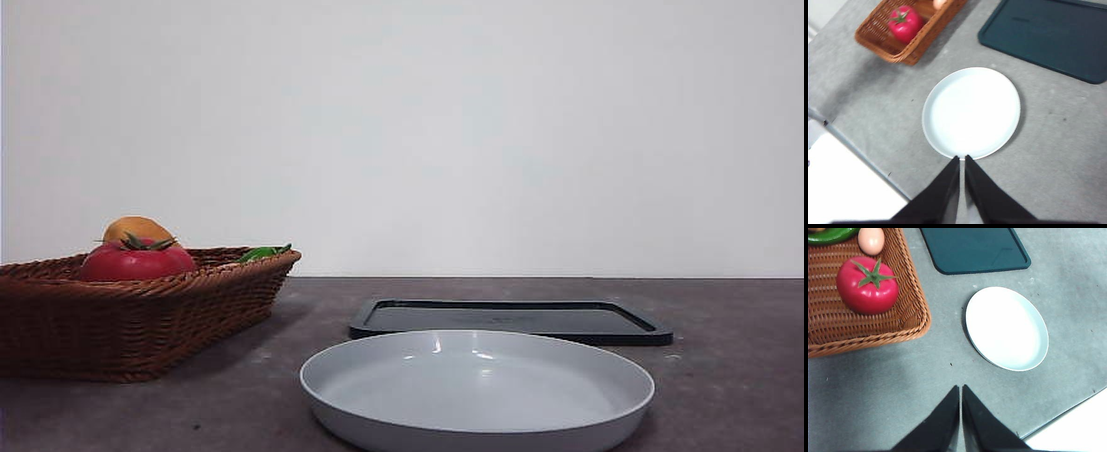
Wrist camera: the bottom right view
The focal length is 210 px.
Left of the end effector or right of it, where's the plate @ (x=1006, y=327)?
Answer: Relative to my fingers, the plate @ (x=1006, y=327) is on my right.
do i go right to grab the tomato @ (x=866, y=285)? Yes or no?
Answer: No
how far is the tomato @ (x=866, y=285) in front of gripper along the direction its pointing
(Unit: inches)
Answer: The fingertips would draw even with the tomato @ (x=866, y=285) after a forward move of 7.4in.
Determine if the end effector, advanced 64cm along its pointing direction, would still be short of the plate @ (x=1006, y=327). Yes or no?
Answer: No
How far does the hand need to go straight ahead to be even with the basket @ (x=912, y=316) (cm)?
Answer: Depth-wise, along the approach, the basket @ (x=912, y=316) lies in front of the fingers by 21.5cm.
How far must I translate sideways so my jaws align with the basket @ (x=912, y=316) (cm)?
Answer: For the fingers to line up with the basket @ (x=912, y=316), the hand should shift 7.6cm to the left.
